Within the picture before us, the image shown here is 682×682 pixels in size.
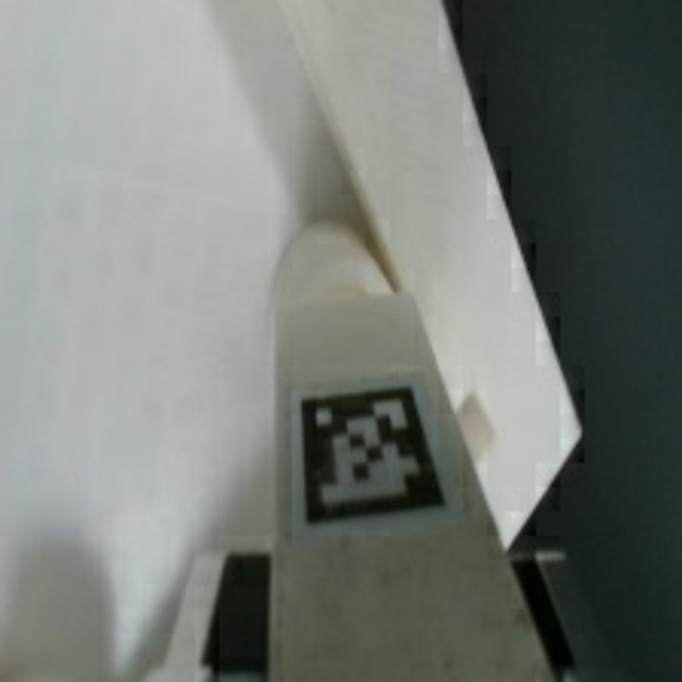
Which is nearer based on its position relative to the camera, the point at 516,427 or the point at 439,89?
the point at 439,89

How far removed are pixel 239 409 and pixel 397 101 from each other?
6.8 cm

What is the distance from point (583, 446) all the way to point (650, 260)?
0.041 meters

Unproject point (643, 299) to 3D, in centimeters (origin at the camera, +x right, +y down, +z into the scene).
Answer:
(10.1, -0.7, 16.4)

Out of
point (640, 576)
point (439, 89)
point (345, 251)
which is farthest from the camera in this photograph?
point (640, 576)

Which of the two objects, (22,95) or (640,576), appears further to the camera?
(640,576)

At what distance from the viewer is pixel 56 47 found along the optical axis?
0.114m

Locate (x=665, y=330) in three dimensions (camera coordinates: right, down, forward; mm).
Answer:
(111, -1, 168)

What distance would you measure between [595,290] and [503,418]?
2.18 inches

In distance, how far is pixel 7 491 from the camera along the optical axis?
13.1cm

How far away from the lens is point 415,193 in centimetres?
11.1

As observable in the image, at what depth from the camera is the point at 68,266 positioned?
124mm

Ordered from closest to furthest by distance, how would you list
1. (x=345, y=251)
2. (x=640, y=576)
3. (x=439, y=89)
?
1. (x=439, y=89)
2. (x=345, y=251)
3. (x=640, y=576)

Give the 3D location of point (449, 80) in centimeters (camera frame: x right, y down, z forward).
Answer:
(2.3, -3.2, 10.8)

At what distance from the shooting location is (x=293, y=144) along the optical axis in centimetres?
13.0

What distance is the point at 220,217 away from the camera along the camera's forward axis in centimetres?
12.9

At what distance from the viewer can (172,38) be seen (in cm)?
11.9

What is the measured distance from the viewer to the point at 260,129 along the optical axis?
12.7 centimetres

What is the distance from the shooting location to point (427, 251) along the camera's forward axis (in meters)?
0.114

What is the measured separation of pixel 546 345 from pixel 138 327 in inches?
4.28

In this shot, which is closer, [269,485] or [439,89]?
[439,89]

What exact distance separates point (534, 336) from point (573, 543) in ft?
0.248
